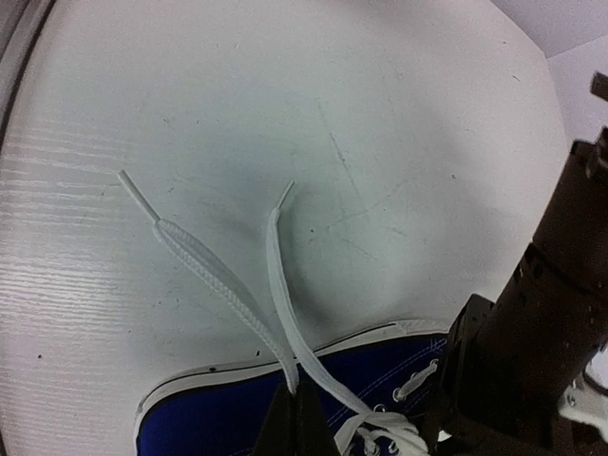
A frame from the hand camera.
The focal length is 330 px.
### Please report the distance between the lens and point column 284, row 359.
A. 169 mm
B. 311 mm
A. 169 mm

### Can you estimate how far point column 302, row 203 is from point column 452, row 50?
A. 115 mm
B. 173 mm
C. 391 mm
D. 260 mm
D. 260 mm

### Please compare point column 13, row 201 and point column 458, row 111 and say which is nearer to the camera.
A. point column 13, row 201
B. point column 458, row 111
A. point column 13, row 201

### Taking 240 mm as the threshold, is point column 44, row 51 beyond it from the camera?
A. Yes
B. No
B. No

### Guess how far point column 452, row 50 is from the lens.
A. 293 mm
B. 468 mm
A. 293 mm

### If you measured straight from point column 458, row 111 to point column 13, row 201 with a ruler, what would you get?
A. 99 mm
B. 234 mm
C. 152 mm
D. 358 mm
D. 358 mm

